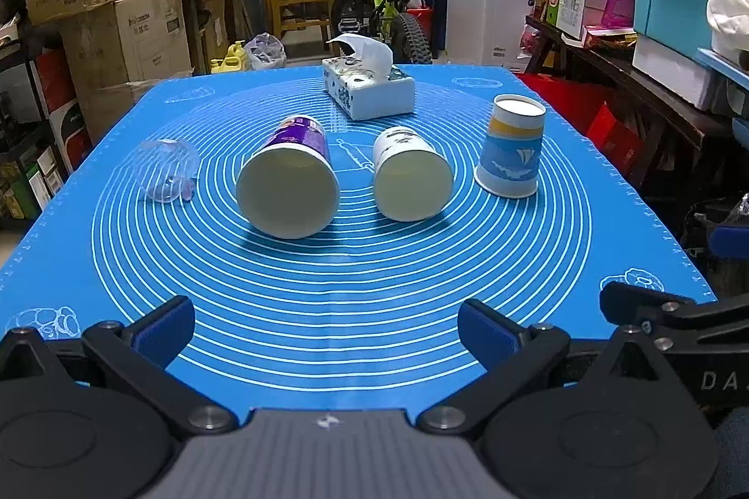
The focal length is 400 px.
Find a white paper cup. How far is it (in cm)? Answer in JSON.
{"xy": [412, 182], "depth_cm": 31.8}
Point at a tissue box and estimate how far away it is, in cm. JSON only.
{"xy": [369, 91], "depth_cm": 48.0}
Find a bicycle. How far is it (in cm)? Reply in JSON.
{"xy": [382, 0], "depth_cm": 119.2}
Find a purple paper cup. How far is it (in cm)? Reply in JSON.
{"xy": [288, 185], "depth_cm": 30.1}
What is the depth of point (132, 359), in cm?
7.6
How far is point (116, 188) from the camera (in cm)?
40.5
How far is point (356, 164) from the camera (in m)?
0.418
